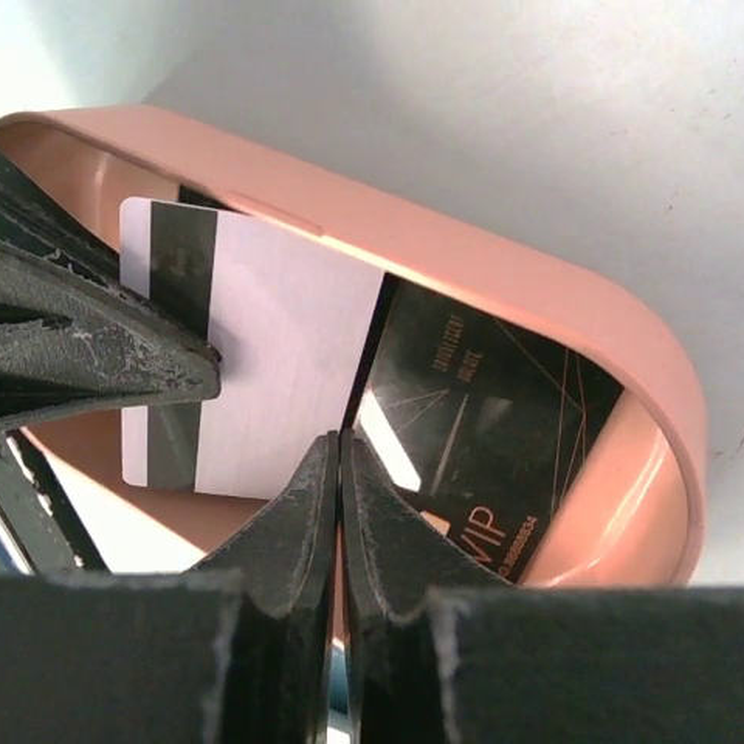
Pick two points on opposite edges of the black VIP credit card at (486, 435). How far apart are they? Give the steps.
Real size: about 5.5 cm
Opposite edges: (368, 371), (571, 482)
Size in the image = sqrt((571 - 368)^2 + (482 - 371)^2) = 231 px
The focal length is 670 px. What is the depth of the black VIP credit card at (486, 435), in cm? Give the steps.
Depth = focal length * real size / size in the image = 670 * 5.5 / 231 = 16.0 cm
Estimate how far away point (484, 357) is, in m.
0.152
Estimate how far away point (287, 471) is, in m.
0.177
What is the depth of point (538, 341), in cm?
14.5
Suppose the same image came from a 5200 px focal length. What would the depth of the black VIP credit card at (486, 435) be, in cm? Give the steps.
Depth = focal length * real size / size in the image = 5200 * 5.5 / 231 = 123.8 cm
